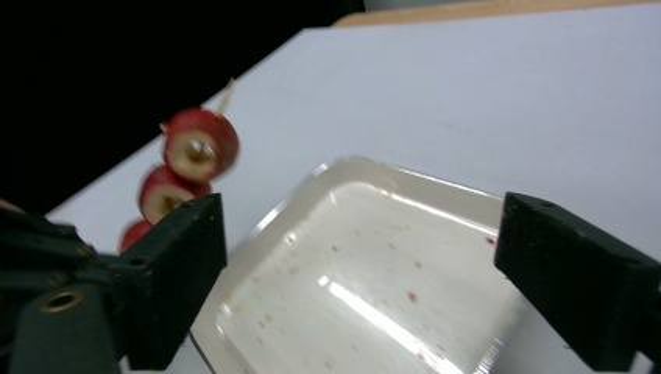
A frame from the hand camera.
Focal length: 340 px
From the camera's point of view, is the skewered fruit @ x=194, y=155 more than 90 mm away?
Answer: yes
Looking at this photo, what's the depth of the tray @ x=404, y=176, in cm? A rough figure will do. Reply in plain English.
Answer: The range from the camera to the tray @ x=404, y=176 is 21 cm.
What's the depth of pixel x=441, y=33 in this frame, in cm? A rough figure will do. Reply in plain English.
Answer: Pixel x=441, y=33 sits 37 cm from the camera.
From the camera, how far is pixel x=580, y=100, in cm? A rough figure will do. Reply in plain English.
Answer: From the viewpoint of this photo, pixel x=580, y=100 is 22 cm away.
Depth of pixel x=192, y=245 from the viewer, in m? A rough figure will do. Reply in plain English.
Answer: Looking through the camera, pixel x=192, y=245 is about 0.08 m away.
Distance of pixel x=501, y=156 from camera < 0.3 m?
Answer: yes
